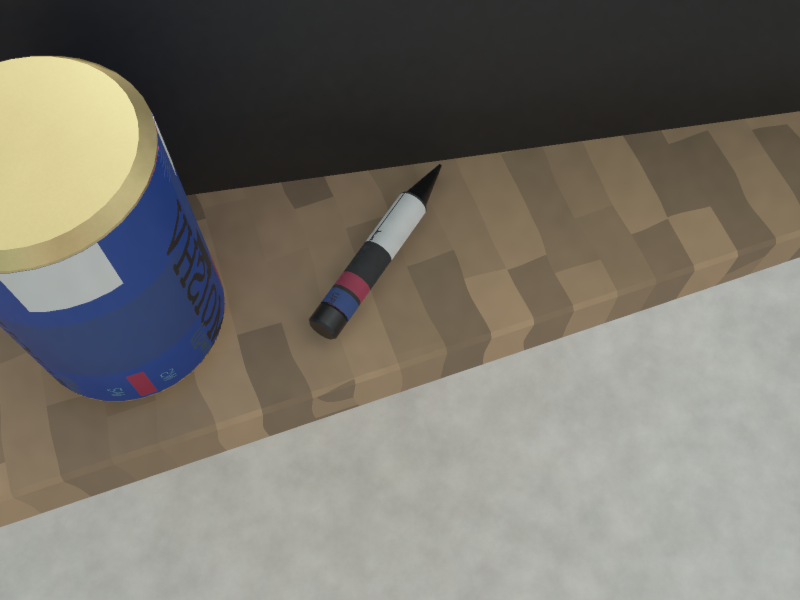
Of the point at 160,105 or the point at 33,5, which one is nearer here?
the point at 33,5

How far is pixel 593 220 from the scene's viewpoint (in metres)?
0.345

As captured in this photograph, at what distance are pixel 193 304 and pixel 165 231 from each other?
4.4 cm

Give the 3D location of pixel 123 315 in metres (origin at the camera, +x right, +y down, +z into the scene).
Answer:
(-0.085, 0.005, 0.251)

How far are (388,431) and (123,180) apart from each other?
1082mm

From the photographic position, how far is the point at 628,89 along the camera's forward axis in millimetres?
336

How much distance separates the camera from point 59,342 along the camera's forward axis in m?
0.254

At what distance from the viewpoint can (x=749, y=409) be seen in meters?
1.292

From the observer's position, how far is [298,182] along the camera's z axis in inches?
13.89

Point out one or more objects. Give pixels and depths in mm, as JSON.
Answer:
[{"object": "can", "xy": [98, 235], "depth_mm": 217}]

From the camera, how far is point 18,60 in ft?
0.785

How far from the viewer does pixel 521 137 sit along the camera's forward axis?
0.353m

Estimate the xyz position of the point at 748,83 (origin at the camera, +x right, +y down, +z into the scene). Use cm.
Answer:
(14.8, -9.2, 34.6)

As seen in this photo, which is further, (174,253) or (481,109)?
(481,109)

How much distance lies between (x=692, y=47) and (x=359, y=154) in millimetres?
139

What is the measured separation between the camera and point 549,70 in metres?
0.317

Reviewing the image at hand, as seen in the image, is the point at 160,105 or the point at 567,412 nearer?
the point at 160,105

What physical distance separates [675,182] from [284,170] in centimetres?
16.9
